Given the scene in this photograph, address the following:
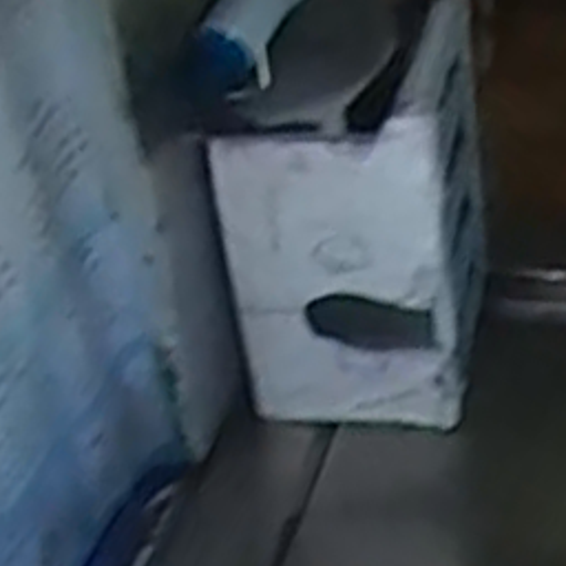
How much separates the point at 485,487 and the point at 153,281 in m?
0.302

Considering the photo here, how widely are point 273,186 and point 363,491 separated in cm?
23.5

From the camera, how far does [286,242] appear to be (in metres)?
0.976

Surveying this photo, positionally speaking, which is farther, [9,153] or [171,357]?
[171,357]

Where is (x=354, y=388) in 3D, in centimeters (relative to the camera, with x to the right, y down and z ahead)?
(5.3, 7.7, 104.1)

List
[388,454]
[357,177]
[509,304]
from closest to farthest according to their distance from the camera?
[357,177] → [388,454] → [509,304]

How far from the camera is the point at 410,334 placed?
3.326ft

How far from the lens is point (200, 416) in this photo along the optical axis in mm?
1054

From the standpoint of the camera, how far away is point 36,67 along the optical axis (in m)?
0.826

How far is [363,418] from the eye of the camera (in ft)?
3.451

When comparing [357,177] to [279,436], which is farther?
[279,436]

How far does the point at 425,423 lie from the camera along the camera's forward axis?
3.421ft

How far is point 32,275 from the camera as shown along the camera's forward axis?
831 millimetres

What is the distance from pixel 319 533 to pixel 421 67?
1.068 ft

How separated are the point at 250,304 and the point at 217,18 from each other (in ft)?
0.657

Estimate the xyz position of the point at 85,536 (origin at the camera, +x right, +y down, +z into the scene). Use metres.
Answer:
(-0.130, 0.167, 0.942)

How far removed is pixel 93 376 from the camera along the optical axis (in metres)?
0.929

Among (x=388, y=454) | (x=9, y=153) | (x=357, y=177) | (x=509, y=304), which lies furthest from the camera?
(x=509, y=304)

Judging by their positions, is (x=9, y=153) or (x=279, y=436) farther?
(x=279, y=436)

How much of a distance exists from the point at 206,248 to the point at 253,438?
16.5 cm

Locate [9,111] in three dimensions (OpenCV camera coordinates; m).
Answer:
(-0.148, -0.093, 0.803)

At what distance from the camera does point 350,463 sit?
3.422 ft

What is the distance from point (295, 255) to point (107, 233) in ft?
0.442
